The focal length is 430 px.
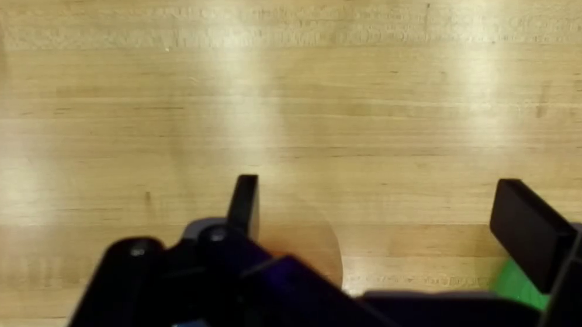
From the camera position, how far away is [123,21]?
295 mm

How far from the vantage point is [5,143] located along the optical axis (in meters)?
0.317

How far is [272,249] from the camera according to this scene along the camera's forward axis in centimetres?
32.7

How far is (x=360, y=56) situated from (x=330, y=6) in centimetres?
4.0

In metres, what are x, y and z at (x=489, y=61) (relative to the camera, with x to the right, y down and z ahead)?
(0.137, -0.071, 0.290)

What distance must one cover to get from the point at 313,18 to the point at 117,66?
141 mm

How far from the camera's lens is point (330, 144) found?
30.8cm

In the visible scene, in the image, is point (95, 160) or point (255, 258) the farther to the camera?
point (95, 160)

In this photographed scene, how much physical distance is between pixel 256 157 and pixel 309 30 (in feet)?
0.319

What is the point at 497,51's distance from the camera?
289 mm

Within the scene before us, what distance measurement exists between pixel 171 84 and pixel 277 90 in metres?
0.075

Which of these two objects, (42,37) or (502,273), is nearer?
(42,37)

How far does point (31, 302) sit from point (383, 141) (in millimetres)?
299

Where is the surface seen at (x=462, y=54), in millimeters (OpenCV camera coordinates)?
(118, -76, 290)

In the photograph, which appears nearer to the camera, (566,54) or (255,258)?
(255,258)

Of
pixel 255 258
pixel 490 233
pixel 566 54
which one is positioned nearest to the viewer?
pixel 255 258

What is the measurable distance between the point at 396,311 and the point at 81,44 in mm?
292

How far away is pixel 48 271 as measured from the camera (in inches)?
13.32

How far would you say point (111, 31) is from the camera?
0.296 meters

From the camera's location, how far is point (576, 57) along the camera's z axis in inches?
11.32

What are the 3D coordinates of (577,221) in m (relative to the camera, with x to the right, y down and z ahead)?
(0.211, 0.043, 0.313)

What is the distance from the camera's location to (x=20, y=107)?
31.1cm

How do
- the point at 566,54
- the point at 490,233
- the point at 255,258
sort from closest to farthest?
1. the point at 255,258
2. the point at 566,54
3. the point at 490,233
